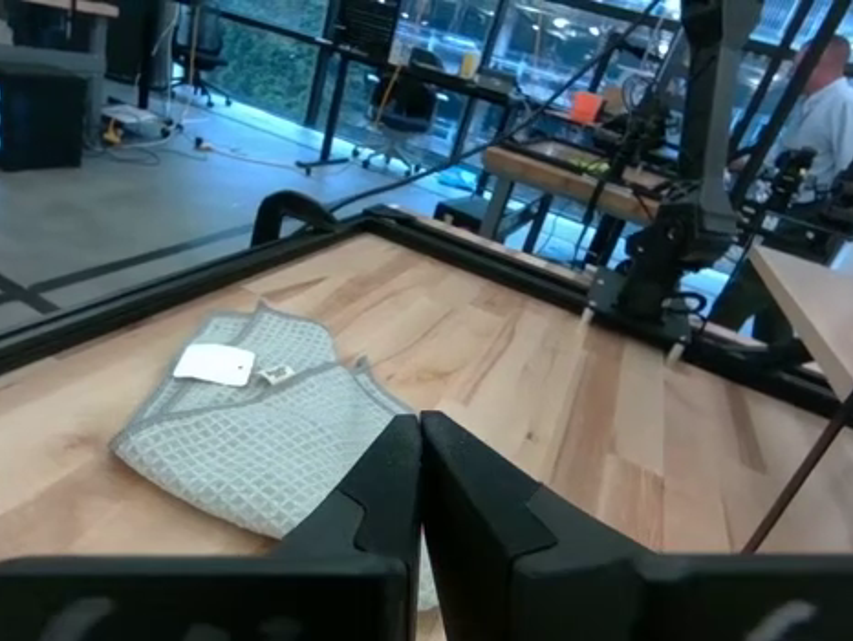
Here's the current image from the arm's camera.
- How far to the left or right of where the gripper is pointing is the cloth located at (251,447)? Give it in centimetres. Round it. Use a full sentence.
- The left-right offset of the cloth located at (251,447) with respect to the end effector is 7 cm to the left.
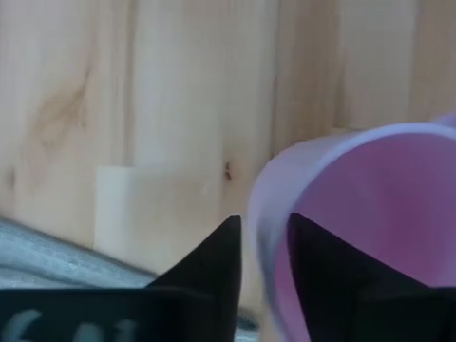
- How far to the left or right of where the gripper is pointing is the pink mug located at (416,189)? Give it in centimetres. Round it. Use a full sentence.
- The left-right offset of the pink mug located at (416,189) with respect to the end effector is 7 cm to the right.
